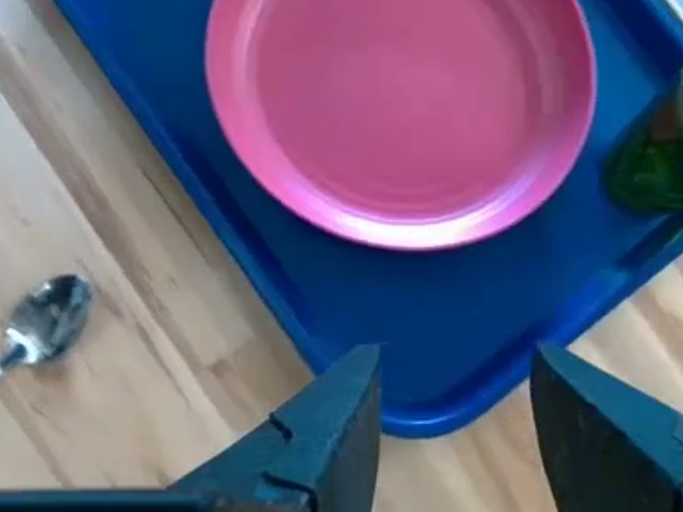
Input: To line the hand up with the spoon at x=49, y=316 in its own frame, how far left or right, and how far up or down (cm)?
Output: Go 22 cm to the left and 9 cm down.
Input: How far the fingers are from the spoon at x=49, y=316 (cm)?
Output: Close to 32 cm.
